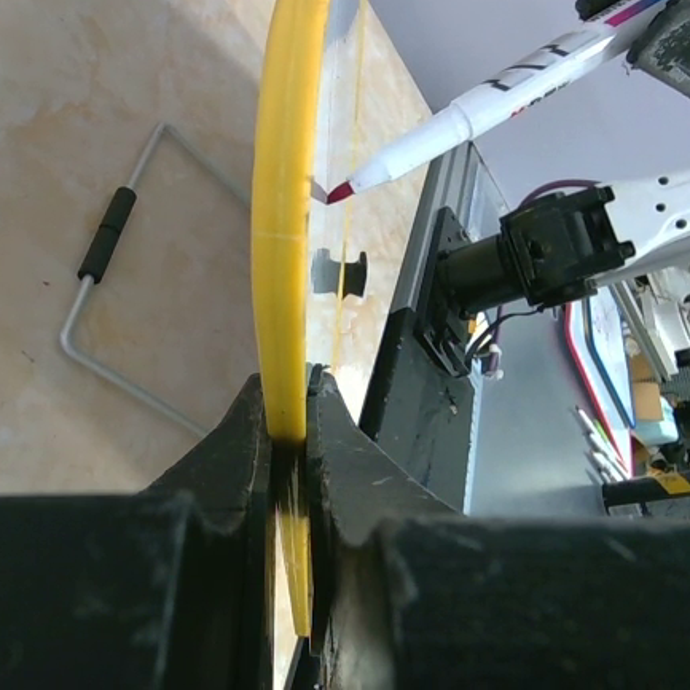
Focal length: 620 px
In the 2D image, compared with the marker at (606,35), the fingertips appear lower.
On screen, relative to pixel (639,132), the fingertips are lower.
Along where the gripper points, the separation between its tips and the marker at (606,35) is 0.051 m.
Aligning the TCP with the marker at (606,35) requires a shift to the right.
